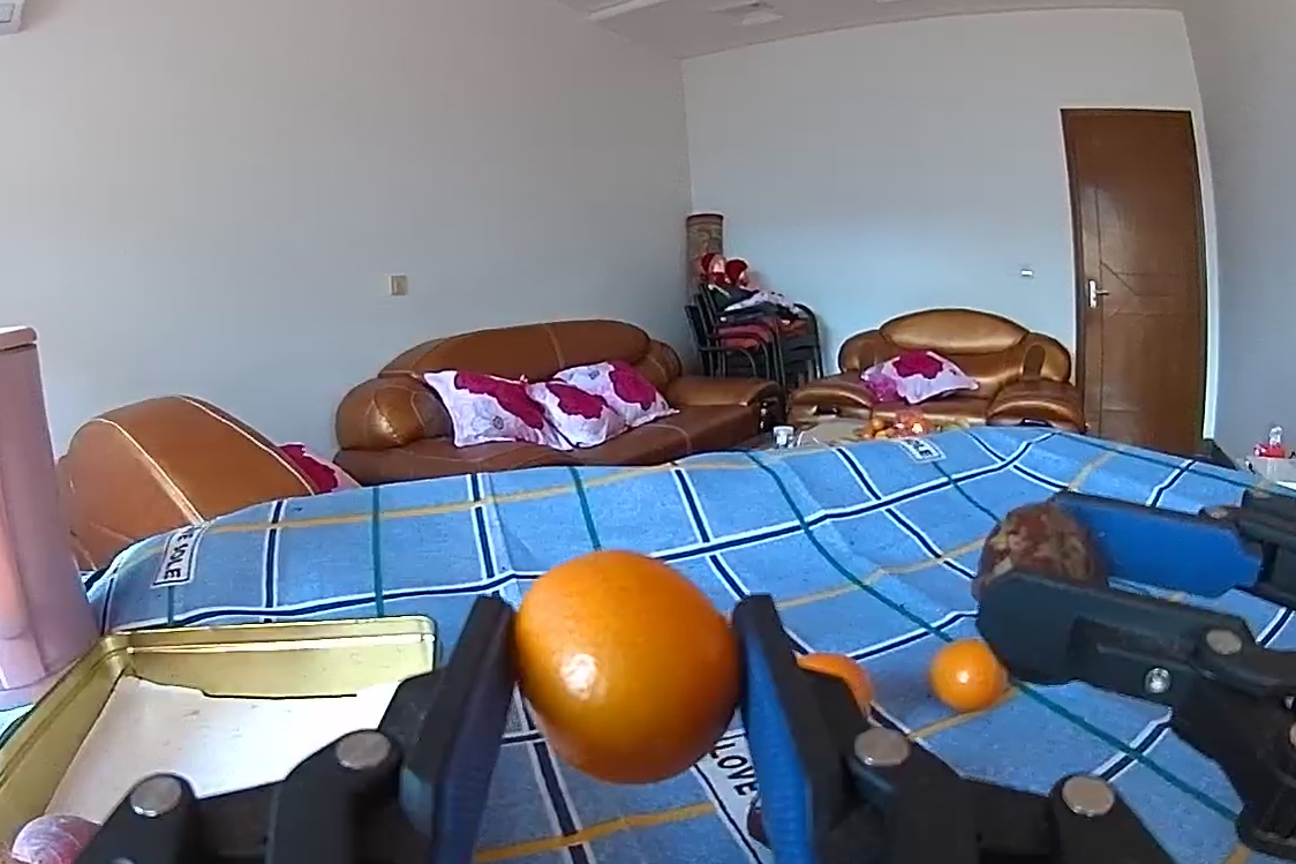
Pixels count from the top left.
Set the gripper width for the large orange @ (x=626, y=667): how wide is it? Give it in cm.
Approximately 3.3 cm.
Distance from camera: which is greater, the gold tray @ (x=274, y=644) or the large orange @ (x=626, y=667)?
The gold tray.
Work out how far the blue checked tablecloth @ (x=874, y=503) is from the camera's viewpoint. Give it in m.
Approximately 0.535 m.
